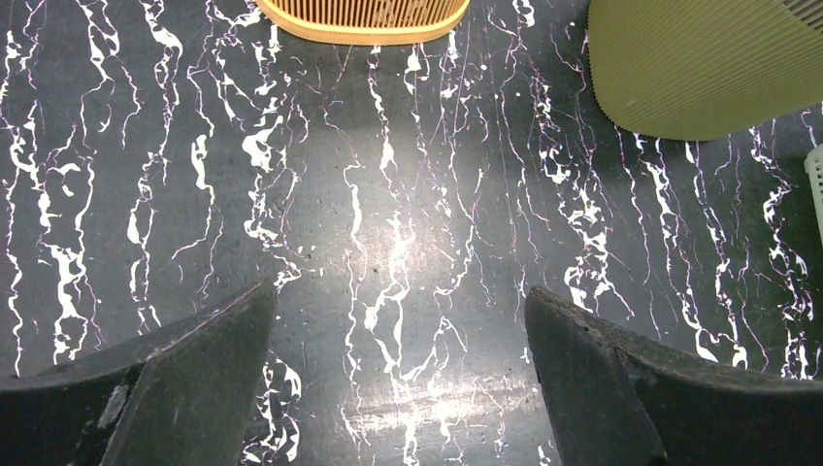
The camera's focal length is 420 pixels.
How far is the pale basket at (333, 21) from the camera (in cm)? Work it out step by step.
Actual size ≈ 19.1 cm
Opposite edges: (275, 22), (457, 22)
Size in the image = 457 - 275 = 182 px
Depth = focal length * actual size / size in the image = 420 * 19.1 / 182 = 44.1 cm
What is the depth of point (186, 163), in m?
0.39
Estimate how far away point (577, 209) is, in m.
0.46
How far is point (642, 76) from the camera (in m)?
0.42
